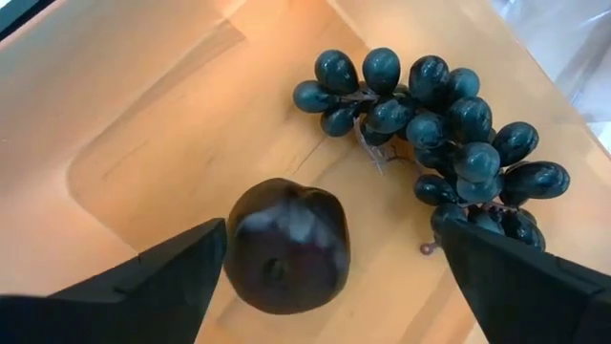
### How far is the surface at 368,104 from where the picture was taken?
Around 0.152 metres

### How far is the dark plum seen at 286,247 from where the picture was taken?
Around 0.120 metres

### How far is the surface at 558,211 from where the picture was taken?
Around 0.218 metres

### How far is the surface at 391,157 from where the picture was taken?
Around 0.181 metres

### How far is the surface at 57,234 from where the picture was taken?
Around 0.140 metres

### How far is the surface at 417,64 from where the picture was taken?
Around 0.135 metres

